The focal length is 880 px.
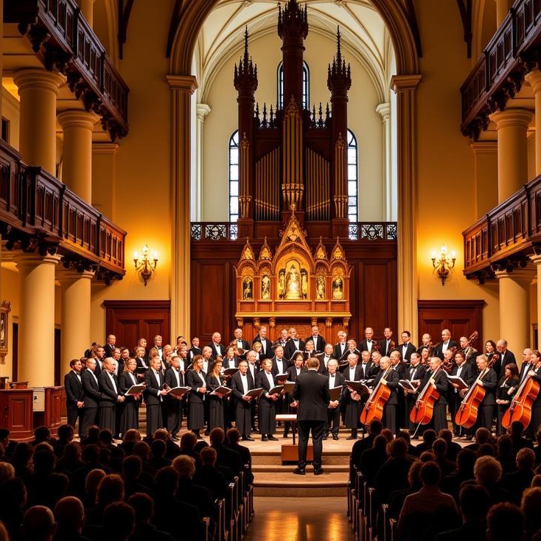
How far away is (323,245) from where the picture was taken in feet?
72.3

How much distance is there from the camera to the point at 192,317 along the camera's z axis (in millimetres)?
22415

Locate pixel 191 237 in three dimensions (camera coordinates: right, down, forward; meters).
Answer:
(-2.04, -0.84, 22.73)

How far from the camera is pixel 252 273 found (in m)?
21.8

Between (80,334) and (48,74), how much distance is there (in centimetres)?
584

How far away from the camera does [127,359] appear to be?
15745 millimetres

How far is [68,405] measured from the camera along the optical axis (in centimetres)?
1495

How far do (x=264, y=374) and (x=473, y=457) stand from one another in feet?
30.5

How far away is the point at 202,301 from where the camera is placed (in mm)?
22407

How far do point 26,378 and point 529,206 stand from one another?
9.30 m

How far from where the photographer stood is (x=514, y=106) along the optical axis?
18482mm

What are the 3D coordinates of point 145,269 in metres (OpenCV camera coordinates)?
(-3.09, -0.02, 21.80)

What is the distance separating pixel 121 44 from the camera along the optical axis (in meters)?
22.6

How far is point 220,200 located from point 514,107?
1372 cm

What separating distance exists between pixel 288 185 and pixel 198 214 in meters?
7.65

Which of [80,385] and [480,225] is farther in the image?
[480,225]

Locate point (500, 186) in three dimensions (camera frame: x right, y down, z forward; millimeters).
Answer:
(4982, -1815, 18957)

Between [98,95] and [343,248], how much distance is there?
7303 mm

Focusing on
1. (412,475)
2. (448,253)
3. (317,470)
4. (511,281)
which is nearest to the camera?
(412,475)

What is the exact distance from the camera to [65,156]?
63.4ft

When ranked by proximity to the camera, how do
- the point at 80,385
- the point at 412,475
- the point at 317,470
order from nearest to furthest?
the point at 412,475 < the point at 317,470 < the point at 80,385

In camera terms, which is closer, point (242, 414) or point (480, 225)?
point (242, 414)

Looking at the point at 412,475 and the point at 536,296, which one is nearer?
the point at 412,475
